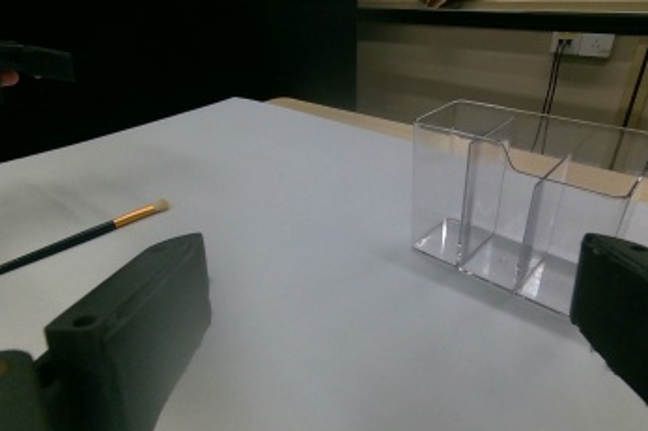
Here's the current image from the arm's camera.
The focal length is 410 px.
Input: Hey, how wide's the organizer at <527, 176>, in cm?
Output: 12.8 cm
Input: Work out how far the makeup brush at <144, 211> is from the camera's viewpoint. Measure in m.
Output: 0.369 m
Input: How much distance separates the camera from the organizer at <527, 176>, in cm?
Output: 22.0 cm
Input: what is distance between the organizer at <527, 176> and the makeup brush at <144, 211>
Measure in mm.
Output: 322 mm
